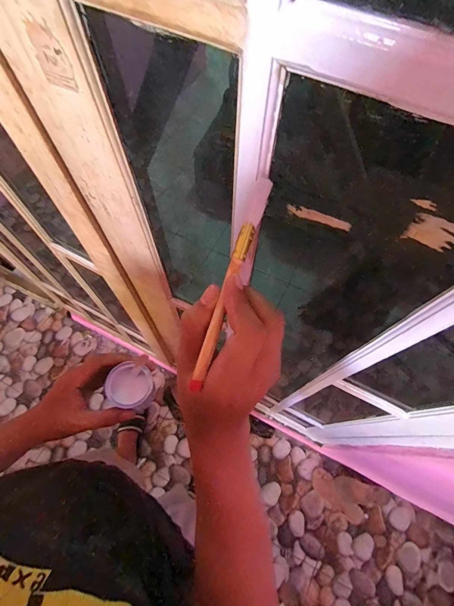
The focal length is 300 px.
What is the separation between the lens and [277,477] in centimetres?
125.6

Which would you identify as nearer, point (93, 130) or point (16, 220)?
point (93, 130)

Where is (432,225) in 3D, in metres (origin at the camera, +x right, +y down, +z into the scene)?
(0.149, -0.056, 0.215)

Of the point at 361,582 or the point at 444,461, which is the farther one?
the point at 361,582

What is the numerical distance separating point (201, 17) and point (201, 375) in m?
0.212

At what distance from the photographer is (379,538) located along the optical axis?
46.58 inches

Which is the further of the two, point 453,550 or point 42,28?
point 453,550

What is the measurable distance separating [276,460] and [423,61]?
140.1cm

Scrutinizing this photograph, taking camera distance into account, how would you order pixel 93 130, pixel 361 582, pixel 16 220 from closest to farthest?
pixel 93 130
pixel 361 582
pixel 16 220

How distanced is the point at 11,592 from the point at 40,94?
16.80 inches

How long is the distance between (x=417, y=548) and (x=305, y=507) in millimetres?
451

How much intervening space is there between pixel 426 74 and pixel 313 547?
149.8 centimetres

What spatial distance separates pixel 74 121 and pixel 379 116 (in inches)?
18.11

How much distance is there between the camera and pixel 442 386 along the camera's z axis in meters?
0.480

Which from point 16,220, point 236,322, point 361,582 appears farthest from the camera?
point 16,220

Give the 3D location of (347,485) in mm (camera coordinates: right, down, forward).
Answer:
(500, 760, 1238)

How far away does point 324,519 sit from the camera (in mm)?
1205

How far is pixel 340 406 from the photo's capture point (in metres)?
1.317

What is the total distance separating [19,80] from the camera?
10.90 inches

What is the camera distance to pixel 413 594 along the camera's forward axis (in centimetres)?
111.3

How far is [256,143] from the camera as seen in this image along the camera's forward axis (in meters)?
0.214

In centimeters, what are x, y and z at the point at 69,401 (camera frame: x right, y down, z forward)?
(-19.5, 12.1, 36.8)

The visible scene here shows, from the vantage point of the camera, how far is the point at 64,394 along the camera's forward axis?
370 mm
